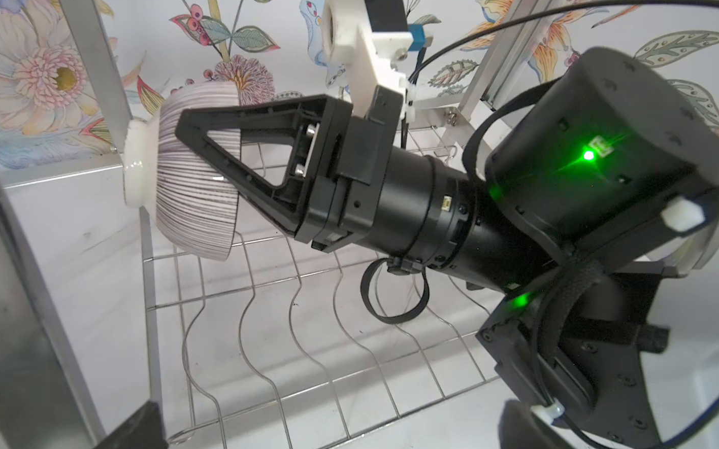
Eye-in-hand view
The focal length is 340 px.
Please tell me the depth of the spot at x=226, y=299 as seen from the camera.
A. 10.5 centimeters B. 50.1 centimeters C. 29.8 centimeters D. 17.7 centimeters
C
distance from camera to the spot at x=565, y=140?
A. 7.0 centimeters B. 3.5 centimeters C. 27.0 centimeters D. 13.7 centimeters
D
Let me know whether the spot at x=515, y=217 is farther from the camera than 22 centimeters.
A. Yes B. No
B
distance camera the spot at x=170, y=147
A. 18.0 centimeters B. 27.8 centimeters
A
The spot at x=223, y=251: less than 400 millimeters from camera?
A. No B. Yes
B
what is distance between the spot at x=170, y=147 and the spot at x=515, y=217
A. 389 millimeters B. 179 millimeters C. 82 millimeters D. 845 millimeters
B
